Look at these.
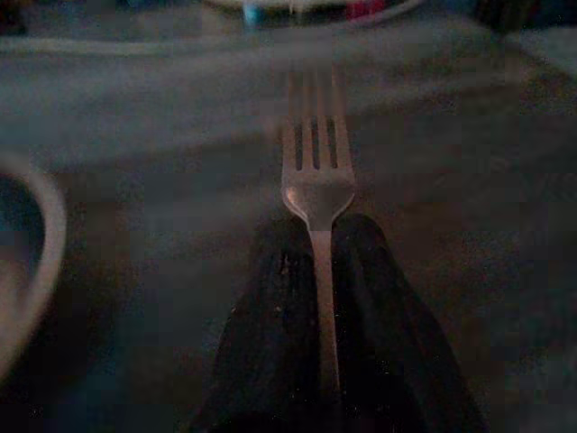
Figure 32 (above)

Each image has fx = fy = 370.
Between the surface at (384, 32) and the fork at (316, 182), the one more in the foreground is the fork at (316, 182).
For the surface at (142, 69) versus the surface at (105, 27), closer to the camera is the surface at (142, 69).
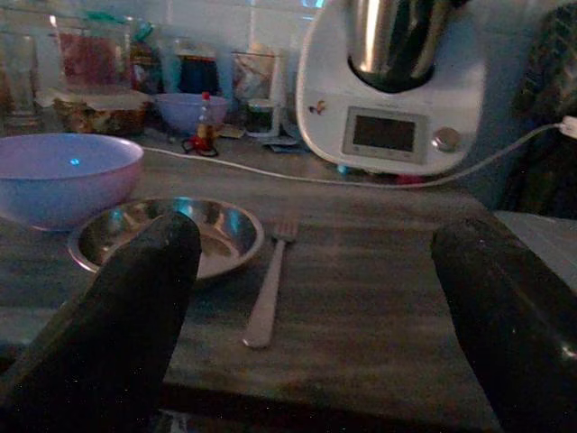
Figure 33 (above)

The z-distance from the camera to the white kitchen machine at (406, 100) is 56 centimeters.
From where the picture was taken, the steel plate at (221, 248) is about 30 centimeters away.
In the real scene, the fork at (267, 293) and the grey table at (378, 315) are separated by 8 centimeters, point to point.
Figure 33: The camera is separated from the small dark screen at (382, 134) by 55 centimeters.
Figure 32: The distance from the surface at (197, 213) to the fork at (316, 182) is 4 centimeters.
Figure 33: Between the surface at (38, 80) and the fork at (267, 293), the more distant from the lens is the surface at (38, 80).
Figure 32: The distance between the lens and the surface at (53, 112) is 20 centimeters.
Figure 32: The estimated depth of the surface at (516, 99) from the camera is 19 centimeters.
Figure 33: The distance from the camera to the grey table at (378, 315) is 24 centimeters.
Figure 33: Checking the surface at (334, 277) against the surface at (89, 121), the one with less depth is the surface at (334, 277).
